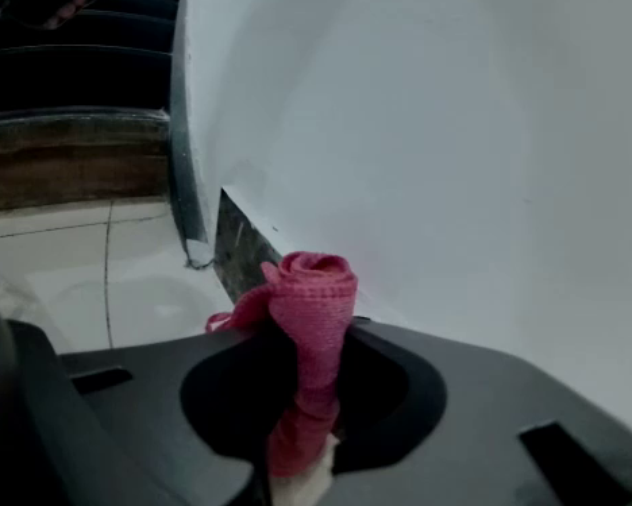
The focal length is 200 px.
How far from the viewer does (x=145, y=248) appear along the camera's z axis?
0.838 ft

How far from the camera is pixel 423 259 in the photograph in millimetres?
103

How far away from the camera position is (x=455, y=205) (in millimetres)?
86

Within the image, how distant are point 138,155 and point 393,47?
455mm

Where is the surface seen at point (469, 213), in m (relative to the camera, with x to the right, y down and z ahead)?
(0.073, -0.016, 0.082)

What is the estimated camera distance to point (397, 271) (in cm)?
11.5

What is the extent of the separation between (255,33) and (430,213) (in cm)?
26.9

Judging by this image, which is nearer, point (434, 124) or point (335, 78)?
point (434, 124)

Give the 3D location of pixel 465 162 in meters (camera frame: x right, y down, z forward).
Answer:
(0.071, -0.040, 0.077)

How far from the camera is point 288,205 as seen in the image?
0.539 ft

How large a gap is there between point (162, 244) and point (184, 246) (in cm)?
4.0

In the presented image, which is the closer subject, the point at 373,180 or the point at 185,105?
the point at 373,180

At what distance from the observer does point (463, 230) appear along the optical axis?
0.282 feet

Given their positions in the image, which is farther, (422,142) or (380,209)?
(380,209)

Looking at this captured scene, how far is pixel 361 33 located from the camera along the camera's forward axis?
0.273ft

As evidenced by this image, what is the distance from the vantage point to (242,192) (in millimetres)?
208

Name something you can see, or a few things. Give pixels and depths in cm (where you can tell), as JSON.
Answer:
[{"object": "rolled pink cloth", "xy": [318, 285]}, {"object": "dark baseboard", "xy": [237, 247], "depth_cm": 21.0}, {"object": "white wall", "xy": [463, 103], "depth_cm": 6.7}]

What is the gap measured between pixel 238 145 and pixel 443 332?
0.820ft
